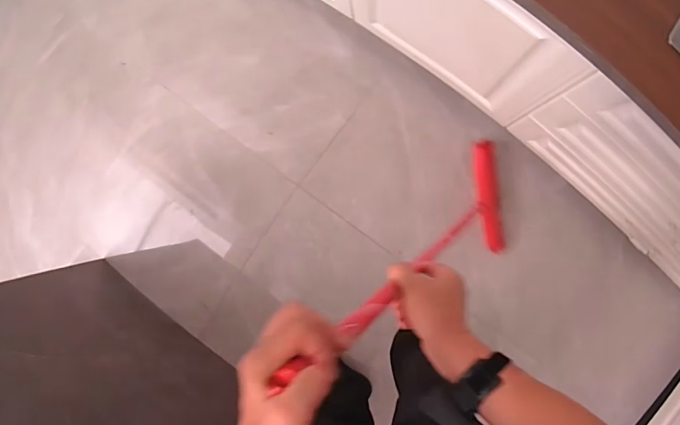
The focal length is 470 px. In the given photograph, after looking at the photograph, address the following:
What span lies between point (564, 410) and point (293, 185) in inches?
44.42

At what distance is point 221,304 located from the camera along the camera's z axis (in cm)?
142.5

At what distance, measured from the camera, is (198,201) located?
4.766 ft

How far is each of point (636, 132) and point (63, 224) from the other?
1.68 meters

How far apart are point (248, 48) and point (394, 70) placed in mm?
469

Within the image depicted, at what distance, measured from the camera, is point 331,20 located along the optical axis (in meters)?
1.37

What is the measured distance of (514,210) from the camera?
1.31m

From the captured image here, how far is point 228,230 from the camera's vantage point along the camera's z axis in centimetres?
145.5

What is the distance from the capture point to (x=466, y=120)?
1.31 metres

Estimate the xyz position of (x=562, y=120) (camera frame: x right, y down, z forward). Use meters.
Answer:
(0.467, -0.206, 0.904)

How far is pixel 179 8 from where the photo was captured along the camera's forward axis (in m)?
1.44

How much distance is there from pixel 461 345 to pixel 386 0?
83.4cm

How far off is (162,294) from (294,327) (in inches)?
46.38

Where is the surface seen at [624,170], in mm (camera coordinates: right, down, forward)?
(604, -103, 868)

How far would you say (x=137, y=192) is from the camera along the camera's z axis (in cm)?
145.0

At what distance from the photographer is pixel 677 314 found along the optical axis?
127.5cm

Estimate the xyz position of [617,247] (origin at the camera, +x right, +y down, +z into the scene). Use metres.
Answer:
(0.859, 0.095, 1.271)
